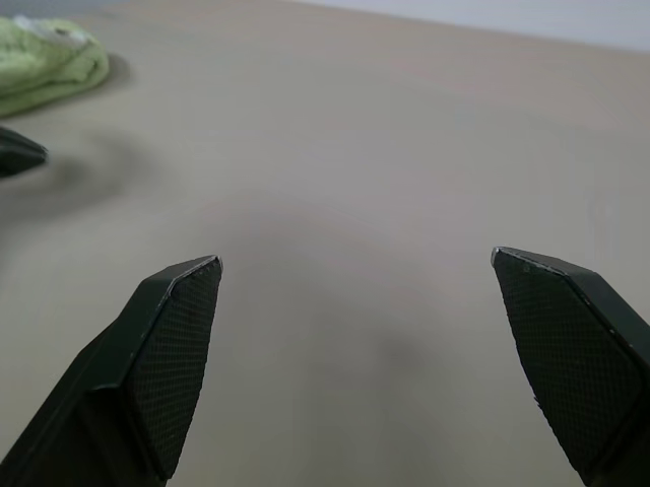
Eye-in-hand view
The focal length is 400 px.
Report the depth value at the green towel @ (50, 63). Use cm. 33.0
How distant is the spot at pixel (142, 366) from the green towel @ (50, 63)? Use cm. 37.4
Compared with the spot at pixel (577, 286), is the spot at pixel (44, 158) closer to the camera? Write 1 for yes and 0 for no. 0
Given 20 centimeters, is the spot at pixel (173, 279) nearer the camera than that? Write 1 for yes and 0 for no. 1
